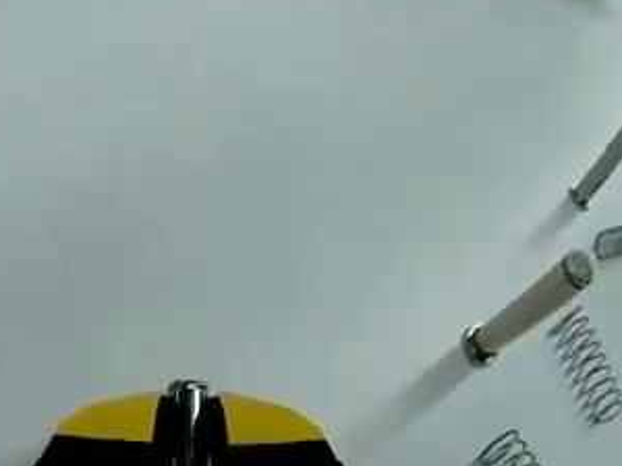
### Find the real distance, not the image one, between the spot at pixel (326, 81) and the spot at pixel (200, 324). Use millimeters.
152 millimeters

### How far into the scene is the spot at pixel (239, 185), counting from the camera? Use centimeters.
17.7 centimeters

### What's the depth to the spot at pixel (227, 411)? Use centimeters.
9.7 centimeters

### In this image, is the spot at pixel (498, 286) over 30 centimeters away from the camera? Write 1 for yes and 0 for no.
0

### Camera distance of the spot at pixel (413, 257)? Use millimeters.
176 millimeters

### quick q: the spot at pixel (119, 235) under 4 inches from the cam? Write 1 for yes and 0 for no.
0

